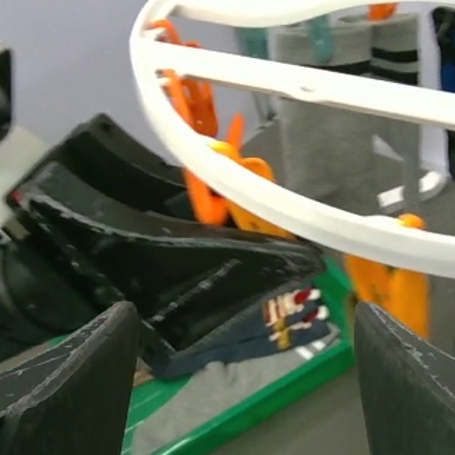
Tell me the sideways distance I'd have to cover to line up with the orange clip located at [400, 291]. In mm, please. right 58 millimetres
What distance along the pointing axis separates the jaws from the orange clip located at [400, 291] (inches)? roughly 1.5 inches
